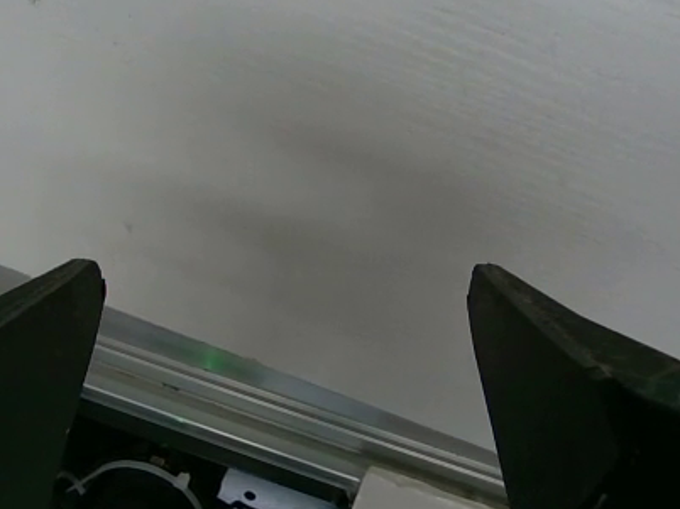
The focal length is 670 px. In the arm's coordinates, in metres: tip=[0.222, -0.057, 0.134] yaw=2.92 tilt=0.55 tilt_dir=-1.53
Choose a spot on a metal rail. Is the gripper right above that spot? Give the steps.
Metal rail: at (180, 383)
Where the gripper would land: (347, 136)
Gap right in the picture ≈ -0.090 m
Gap up in the picture ≈ -0.143 m
Picture right, in the arm's axes = (cos(yaw), sin(yaw)) = (cos(2.92), sin(2.92)) = (-0.976, 0.220)
Picture up, in the arm's axes = (-sin(yaw), cos(yaw)) = (-0.220, -0.976)
Move = gap right * picture right + gap up * picture up = -0.090 * (-0.976, 0.220) + (-0.143) * (-0.220, -0.976) = (0.119, 0.120) m
Target = tip + move = (0.222, -0.057) + (0.119, 0.120) = (0.341, 0.063) m
Distance to move = sqrt(0.119^2 + 0.120^2) = 0.169 m
Lined up (within 0.02 m)? 0.169 >= 0.02, so no
